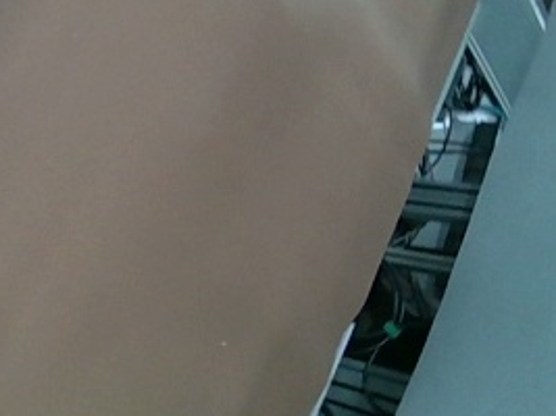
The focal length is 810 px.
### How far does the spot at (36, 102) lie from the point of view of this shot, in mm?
roughly 577 millimeters

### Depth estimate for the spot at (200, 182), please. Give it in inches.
roughly 28.5 inches

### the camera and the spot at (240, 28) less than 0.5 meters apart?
nope

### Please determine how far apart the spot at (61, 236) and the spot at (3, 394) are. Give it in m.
roughly 0.125 meters

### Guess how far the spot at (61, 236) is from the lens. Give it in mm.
roughly 609 millimeters

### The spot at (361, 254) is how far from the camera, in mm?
roughly 944 millimeters

